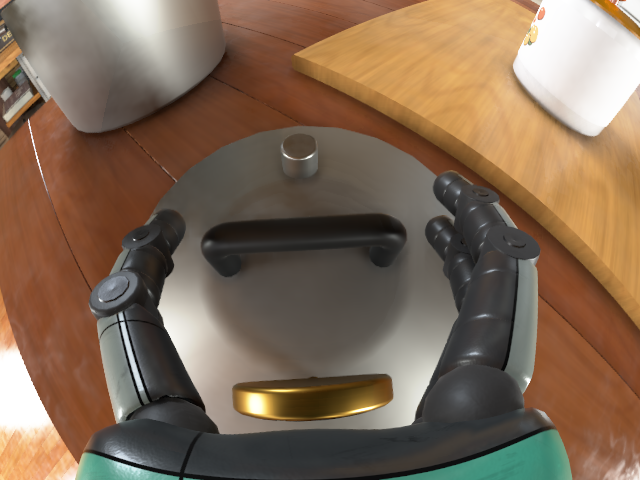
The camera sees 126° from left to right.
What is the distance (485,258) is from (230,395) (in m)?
0.144

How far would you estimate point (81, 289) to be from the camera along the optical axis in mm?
189

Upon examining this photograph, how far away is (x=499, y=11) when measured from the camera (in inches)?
17.30

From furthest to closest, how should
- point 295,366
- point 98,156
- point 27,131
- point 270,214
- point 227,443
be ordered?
point 27,131
point 98,156
point 270,214
point 295,366
point 227,443

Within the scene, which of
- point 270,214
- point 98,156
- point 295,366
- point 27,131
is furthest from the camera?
point 27,131

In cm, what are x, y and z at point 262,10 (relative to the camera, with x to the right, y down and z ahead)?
(-10.1, -40.5, 39.5)

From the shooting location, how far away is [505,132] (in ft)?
0.788

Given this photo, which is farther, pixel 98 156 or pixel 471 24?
pixel 471 24

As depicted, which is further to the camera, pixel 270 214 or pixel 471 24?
pixel 471 24

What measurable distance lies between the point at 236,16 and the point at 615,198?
62.4cm

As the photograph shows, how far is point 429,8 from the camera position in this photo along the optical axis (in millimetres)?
381

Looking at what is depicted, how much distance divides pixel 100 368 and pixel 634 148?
75.8cm

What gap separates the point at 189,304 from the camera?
0.158 m

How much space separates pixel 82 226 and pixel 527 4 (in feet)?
4.502

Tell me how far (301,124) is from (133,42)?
0.189 m

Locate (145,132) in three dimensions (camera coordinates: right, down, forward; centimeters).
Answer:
(-18.9, -11.7, 26.2)

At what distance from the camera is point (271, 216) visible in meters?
0.177

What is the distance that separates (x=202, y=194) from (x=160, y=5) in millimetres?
196

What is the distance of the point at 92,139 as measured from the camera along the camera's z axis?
0.862ft

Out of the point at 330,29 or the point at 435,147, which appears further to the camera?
the point at 330,29

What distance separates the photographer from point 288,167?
18.3 centimetres

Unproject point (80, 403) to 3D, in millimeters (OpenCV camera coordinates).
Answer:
(-190, 130, 149)

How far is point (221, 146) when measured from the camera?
0.250m
